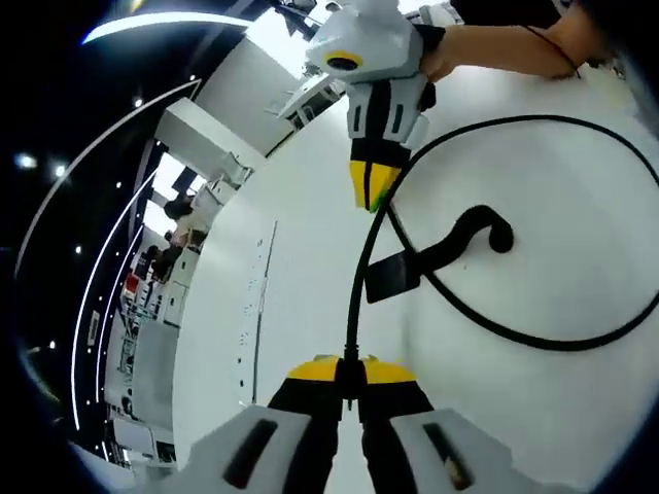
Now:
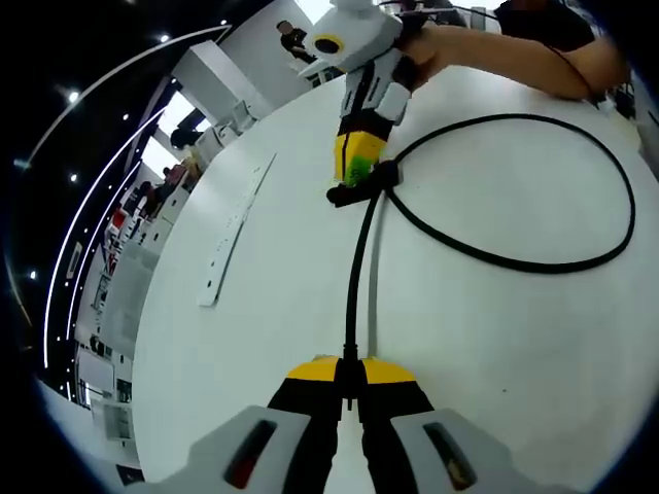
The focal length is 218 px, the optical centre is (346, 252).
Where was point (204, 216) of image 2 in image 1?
[216, 296]
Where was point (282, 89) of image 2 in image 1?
[266, 132]
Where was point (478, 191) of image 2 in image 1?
[530, 261]
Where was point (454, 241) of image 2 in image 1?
[515, 340]
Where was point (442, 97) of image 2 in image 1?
[447, 123]
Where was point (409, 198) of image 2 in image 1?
[454, 284]
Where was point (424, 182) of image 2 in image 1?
[467, 259]
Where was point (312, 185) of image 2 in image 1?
[330, 270]
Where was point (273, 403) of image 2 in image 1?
on the gripper
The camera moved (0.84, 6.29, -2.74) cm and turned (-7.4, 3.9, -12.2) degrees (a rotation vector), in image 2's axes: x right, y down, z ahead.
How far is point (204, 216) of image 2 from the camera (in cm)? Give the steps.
Match in image 1: (216, 296)
Lens distortion: too large to triangulate
Depth: about 43.0 cm
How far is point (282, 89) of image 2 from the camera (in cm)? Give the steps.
Match in image 1: (266, 132)
Lens distortion: too large to triangulate
Depth: about 373.6 cm
